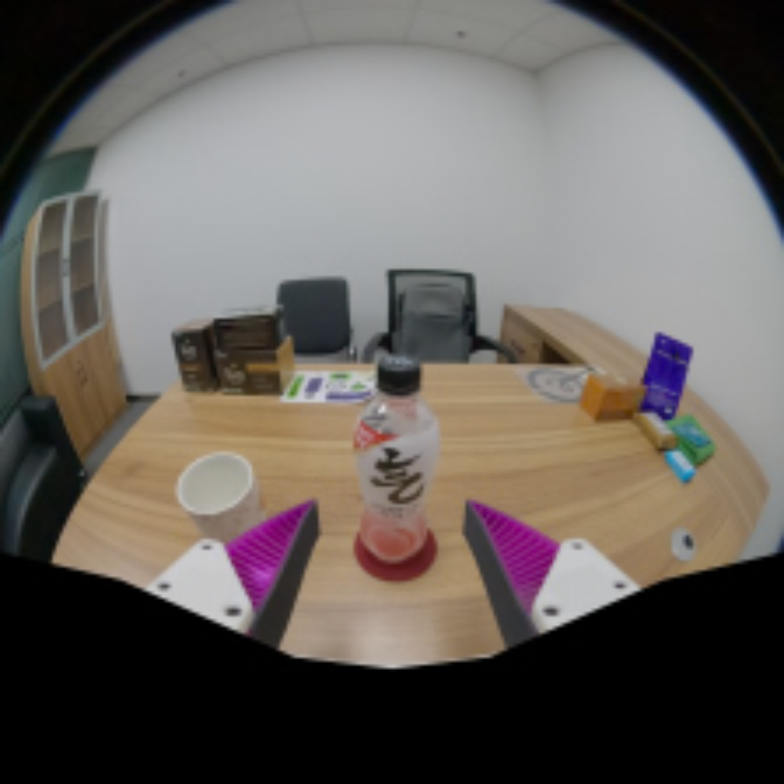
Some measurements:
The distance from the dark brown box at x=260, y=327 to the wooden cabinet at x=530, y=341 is 106.5 cm.
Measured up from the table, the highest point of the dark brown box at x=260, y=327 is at 17.1 cm.
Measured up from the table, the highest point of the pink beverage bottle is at 21.3 cm.
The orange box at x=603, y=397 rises 7.7 cm from the table.
